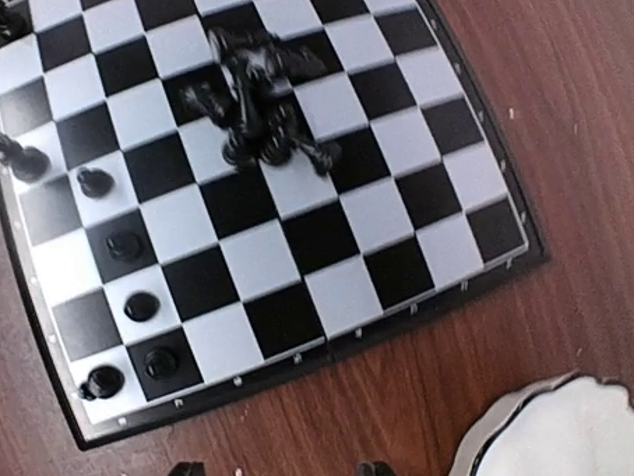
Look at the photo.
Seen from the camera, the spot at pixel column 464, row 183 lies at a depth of 25.4 centimeters.
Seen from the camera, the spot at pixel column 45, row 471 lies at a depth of 21.6 centimeters.
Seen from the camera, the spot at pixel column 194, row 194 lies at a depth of 23.1 centimeters.
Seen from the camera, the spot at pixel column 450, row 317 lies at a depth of 26.1 centimeters.
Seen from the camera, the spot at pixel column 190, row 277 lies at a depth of 22.6 centimeters.
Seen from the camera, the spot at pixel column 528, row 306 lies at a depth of 26.9 centimeters.
